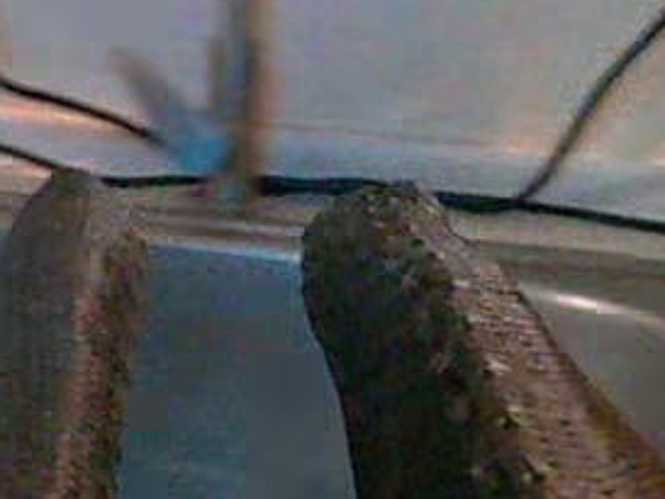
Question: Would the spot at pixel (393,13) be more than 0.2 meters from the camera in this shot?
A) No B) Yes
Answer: B) Yes

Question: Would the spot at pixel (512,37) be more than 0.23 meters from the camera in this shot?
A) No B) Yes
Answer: B) Yes

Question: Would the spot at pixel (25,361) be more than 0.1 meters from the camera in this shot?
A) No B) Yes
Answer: A) No

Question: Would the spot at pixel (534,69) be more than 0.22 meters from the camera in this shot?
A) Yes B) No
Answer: A) Yes

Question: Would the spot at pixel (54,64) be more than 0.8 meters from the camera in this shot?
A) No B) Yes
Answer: A) No

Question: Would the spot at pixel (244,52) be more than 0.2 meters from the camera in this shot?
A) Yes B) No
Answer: A) Yes

